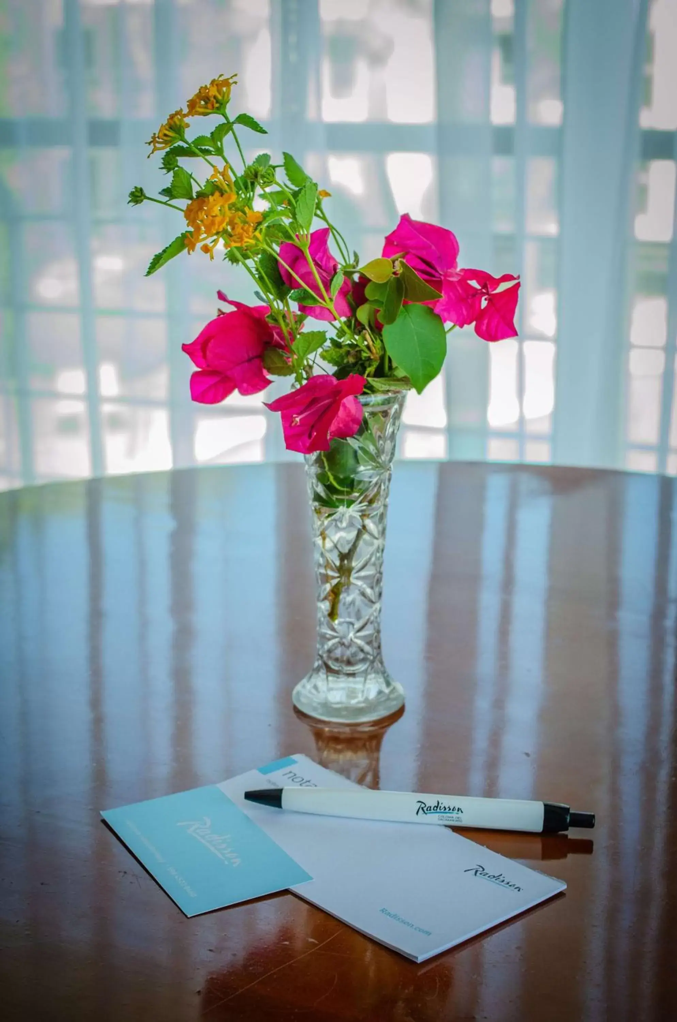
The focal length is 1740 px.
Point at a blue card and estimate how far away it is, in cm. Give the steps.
Pixel: (203, 849)
Edges: (103, 813), (312, 878)
Size in pixels = sqrt((312 - 103)^2 + (878 - 813)^2) = 219 px
Physical size: about 8.6 cm
Depth = focal length * physical size / size in pixels = 1740 * 8.6 / 219 = 68.3 cm
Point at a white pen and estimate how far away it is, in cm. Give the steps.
Pixel: (428, 808)
Edges: (244, 796), (593, 821)
Size in pixels = sqrt((593 - 244)^2 + (821 - 796)^2) = 350 px
Physical size: about 14.2 cm
Depth = focal length * physical size / size in pixels = 1740 * 14.2 / 350 = 70.6 cm
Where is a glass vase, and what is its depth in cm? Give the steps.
Pixel: (350, 569)
Edges: (344, 719), (362, 398)
Size in pixels = sqrt((362 - 344)^2 + (719 - 398)^2) = 322 px
Physical size: about 14.7 cm
Depth = focal length * physical size / size in pixels = 1740 * 14.7 / 322 = 79.4 cm
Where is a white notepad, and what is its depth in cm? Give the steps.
Pixel: (393, 868)
Edges: (219, 785), (525, 911)
Size in pixels = sqrt((525 - 219)^2 + (911 - 785)^2) = 331 px
Physical size: about 12.7 cm
Depth = focal length * physical size / size in pixels = 1740 * 12.7 / 331 = 66.8 cm
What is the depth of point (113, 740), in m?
0.78
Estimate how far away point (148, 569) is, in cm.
100.7
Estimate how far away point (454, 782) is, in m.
0.74
